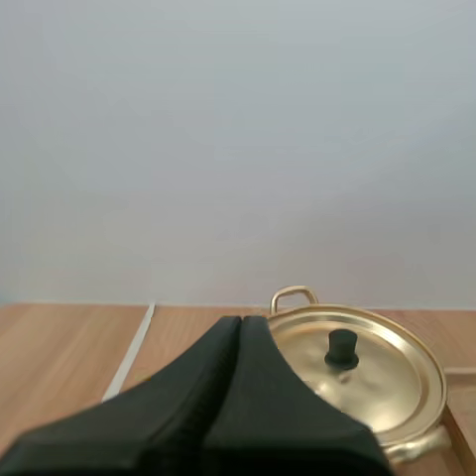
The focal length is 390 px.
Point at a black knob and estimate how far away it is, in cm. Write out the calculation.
Location: (340, 357)
Opposite edges: (341, 329), (341, 369)
Apparent span = 369 − 329 = 40 px
Real span ≈ 3.1 cm
Depth = focal length × real span ÷ apparent span = 390 × 3.1 ÷ 40 = 30.2 cm
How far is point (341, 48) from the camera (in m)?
0.412
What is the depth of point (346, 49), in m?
0.413
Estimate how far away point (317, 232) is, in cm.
49.5
